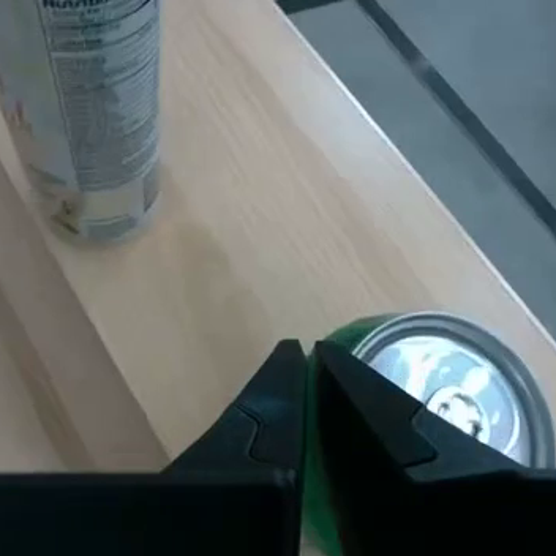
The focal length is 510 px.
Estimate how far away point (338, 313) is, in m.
0.25
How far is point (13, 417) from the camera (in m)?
0.25
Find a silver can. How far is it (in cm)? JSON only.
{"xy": [433, 353], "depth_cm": 11.8}
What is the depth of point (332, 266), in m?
0.26
